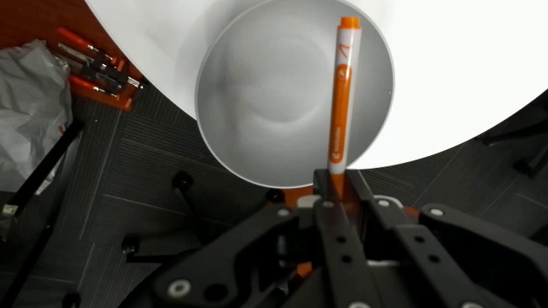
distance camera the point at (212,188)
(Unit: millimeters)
Around 1284 mm.
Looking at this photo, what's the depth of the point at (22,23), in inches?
Around 34.2 in.
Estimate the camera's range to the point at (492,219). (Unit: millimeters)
Around 1699 mm.
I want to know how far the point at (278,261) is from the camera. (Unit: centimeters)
Around 12.3 cm.
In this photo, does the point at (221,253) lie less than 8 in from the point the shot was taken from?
Yes.
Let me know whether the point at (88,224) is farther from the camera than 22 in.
Yes.
